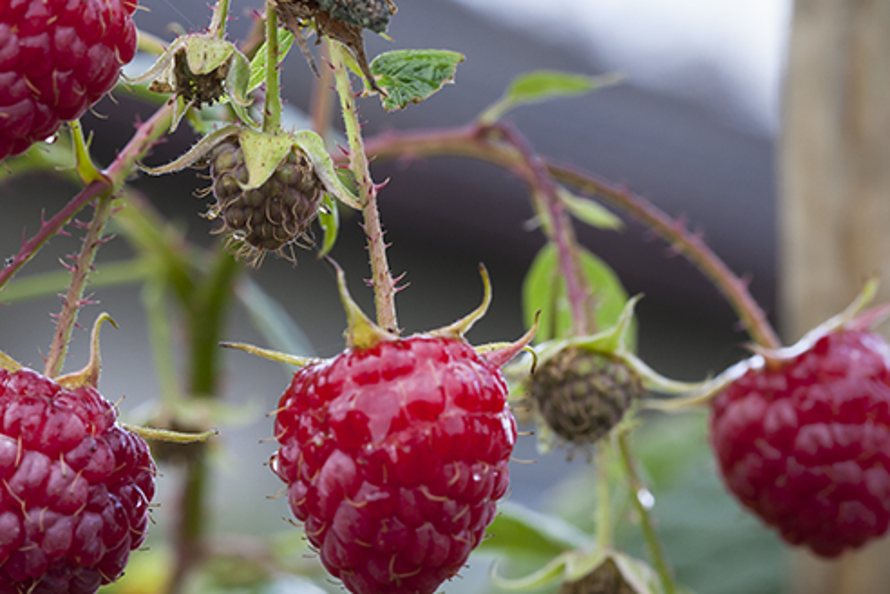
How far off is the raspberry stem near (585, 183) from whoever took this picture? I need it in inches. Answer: 6.6
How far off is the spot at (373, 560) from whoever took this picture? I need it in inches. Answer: 5.0
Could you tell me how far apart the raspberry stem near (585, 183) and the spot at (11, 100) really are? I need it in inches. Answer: 2.4
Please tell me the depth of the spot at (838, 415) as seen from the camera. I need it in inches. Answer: 6.3
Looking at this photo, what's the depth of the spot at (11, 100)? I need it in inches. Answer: 5.0
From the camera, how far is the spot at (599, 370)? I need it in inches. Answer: 6.0
